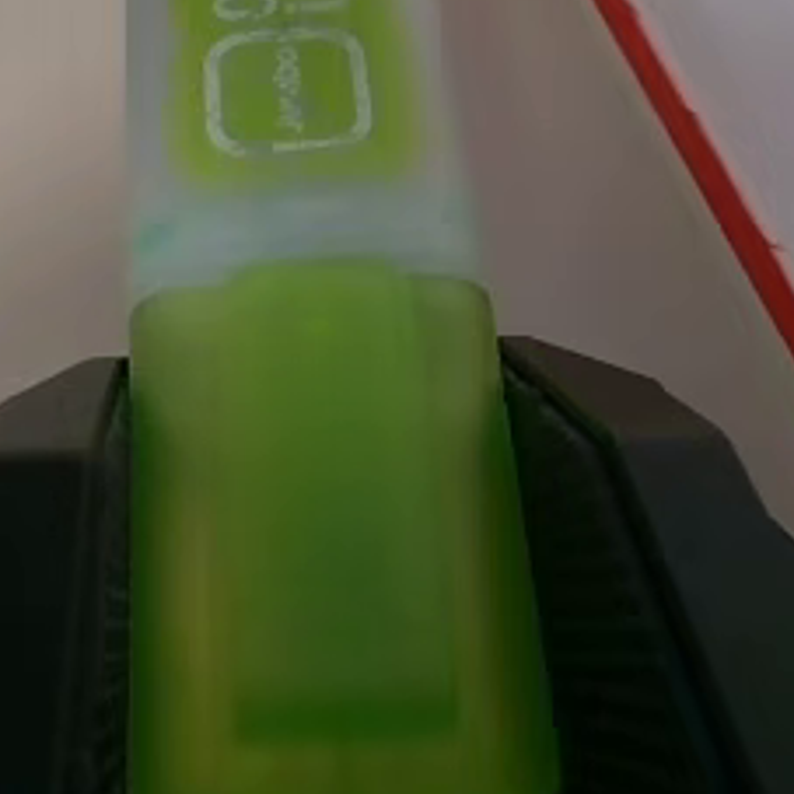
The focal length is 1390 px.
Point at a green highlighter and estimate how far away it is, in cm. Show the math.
Pixel: (302, 316)
Endpoints: (133, 235), (473, 232)
Span in the image = sqrt((473 - 133)^2 + (235 - 232)^2) = 340 px
True span: about 2.3 cm
Depth = focal length * true span / span in the image = 1390 * 2.3 / 340 = 9.4 cm
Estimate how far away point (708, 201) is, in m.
0.12
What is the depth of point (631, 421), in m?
0.08
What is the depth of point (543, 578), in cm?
8.0
